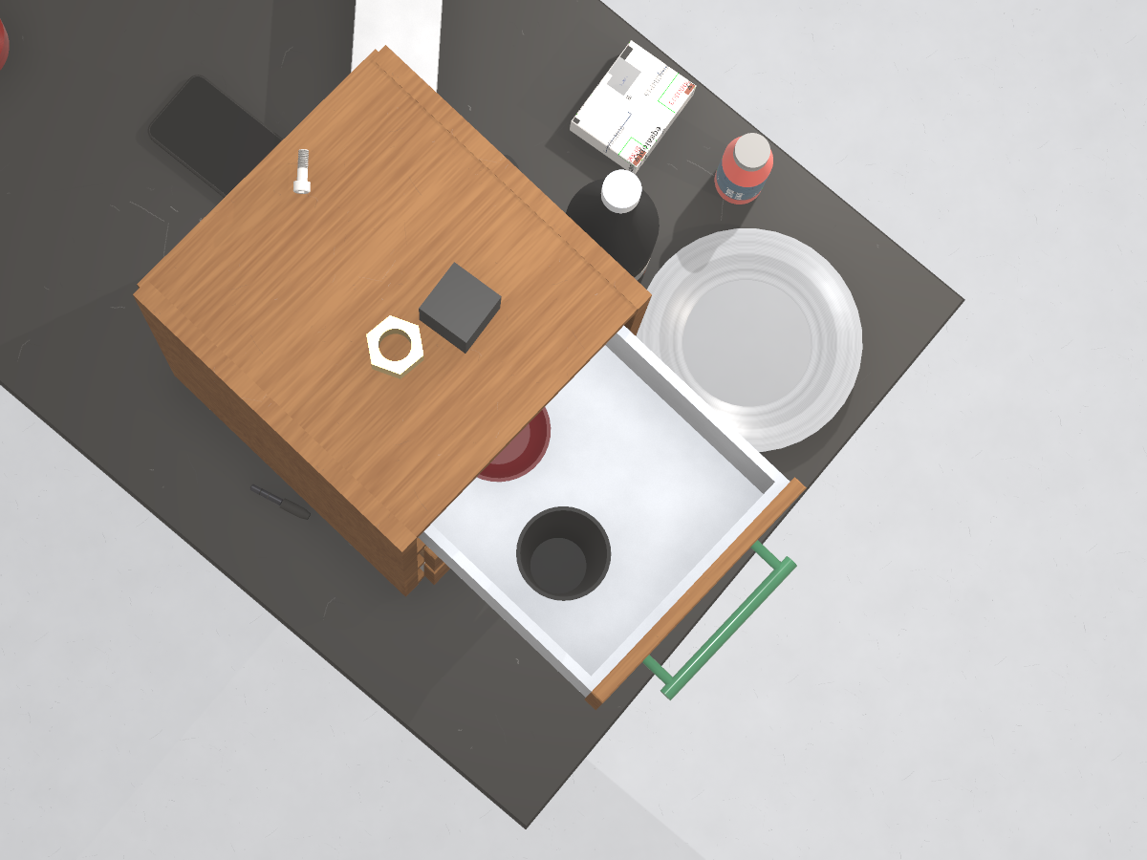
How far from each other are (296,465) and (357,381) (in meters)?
0.124

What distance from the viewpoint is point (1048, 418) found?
3258mm

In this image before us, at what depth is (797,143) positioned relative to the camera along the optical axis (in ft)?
10.813

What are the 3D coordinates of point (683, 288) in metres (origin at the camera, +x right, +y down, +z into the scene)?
(0.095, -0.123, 2.361)

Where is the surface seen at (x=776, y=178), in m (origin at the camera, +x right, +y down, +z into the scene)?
(0.178, -0.220, 2.392)

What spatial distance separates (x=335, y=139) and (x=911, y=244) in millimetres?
1379

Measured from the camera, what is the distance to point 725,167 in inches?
91.19

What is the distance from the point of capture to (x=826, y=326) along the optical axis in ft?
7.754

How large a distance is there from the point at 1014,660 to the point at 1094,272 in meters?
0.480

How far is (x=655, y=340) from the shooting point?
2.349 m

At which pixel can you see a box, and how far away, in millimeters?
(632, 107), 2365 millimeters

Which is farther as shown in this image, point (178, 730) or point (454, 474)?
point (178, 730)

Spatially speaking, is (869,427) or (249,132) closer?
(249,132)

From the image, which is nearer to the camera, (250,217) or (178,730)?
(250,217)

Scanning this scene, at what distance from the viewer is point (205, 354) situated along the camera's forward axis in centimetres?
200.3

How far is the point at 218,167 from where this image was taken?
235.9 cm

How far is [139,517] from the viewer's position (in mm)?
3183

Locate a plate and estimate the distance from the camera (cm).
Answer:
(757, 333), 236.5 cm

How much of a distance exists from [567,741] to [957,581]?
1.028 meters
